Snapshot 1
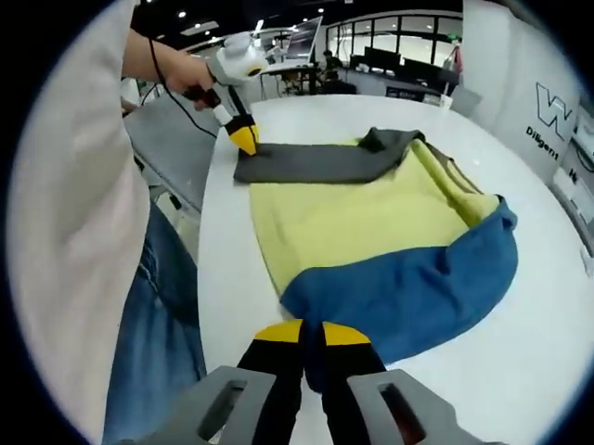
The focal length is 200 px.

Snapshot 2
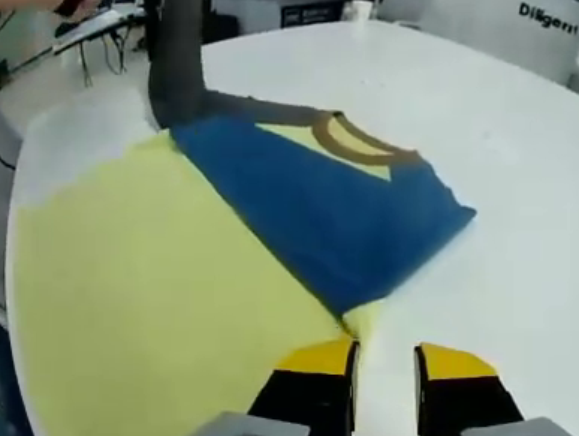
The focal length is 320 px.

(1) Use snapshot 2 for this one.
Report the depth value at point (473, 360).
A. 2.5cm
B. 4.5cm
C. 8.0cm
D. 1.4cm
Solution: C
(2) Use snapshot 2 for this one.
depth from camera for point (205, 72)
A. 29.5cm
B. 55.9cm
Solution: B
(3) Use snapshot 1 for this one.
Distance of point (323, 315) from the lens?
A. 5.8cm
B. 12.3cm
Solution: B
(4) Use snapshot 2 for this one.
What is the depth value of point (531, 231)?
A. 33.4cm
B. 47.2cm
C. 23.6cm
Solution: C
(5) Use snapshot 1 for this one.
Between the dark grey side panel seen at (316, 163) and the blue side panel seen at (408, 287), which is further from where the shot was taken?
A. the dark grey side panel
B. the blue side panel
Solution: A
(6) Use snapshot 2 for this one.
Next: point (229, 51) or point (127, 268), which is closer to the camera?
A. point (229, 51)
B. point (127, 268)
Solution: B
